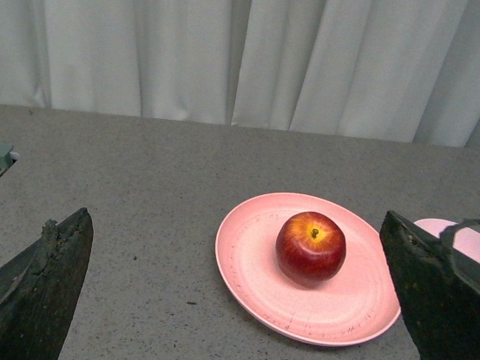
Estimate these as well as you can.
Question: If one arm comes in from the left edge of the photo and another from the right, which arm is farther from the plate seen at (x=353, y=306), left or right?
Answer: left

Question: If one arm comes in from the left edge of the photo and another from the right, which arm is nearer to the plate seen at (x=353, y=306), right or left?
Answer: right

